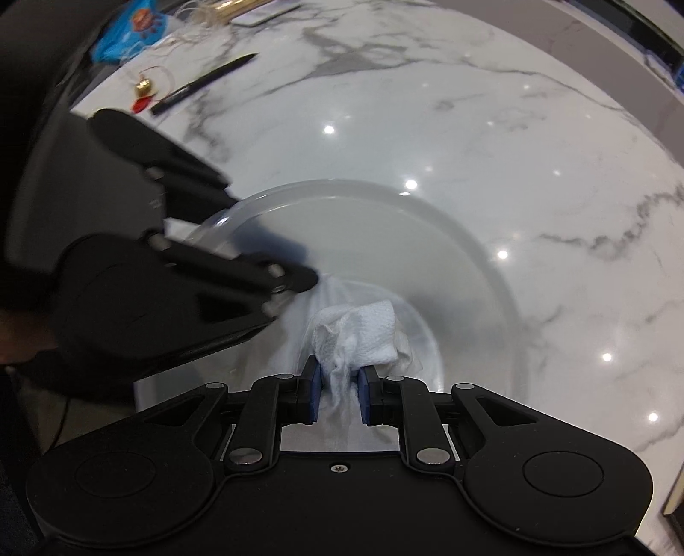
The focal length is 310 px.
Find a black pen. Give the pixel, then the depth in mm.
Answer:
[200,86], 286 mm

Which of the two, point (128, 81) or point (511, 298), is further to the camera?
point (128, 81)

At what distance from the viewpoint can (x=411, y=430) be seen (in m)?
0.065

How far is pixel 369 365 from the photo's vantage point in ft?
0.381

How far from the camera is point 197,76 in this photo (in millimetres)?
300

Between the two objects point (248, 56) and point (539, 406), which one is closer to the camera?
point (539, 406)

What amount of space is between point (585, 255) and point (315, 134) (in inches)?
9.30

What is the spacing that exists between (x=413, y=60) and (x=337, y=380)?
33.5cm

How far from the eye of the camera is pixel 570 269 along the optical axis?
7.39 inches

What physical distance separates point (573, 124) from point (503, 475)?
14.20 inches

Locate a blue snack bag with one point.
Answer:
[132,31]

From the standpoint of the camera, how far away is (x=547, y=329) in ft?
0.575

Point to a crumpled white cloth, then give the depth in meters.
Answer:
(359, 334), 0.120 meters

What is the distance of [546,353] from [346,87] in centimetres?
28.0

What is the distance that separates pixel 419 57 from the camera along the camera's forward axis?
0.281 metres

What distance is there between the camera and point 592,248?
192mm

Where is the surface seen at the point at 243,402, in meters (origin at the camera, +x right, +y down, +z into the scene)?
(-0.027, 0.032, 0.082)

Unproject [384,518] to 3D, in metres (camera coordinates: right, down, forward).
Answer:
(0.007, 0.037, 0.041)

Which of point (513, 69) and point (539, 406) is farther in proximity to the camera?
point (513, 69)

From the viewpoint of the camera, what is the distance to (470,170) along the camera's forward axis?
221mm

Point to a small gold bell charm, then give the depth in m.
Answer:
(142,87), 0.279 m
